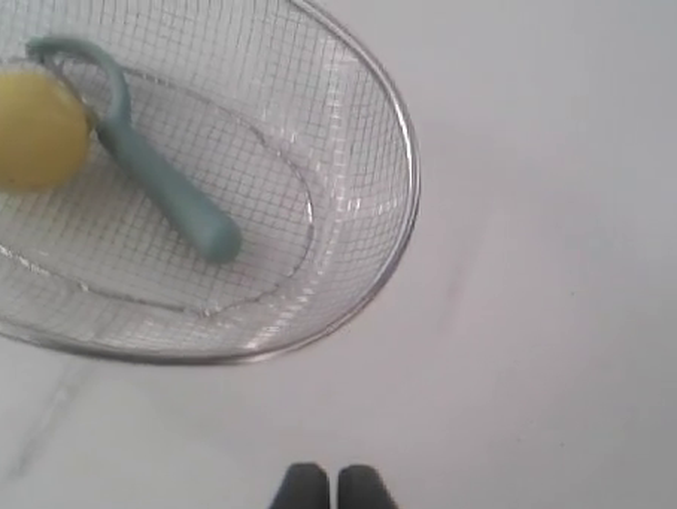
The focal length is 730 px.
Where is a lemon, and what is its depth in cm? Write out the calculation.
Location: (17, 130)
Opposite edges: (17, 72), (17, 191)
Size in the image = 191 - 72 = 119 px
Actual size ≈ 5.6 cm
Depth = focal length × actual size / size in the image = 730 × 5.6 / 119 = 34.4 cm
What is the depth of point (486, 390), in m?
0.391
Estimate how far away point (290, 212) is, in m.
0.406
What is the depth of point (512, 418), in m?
0.388
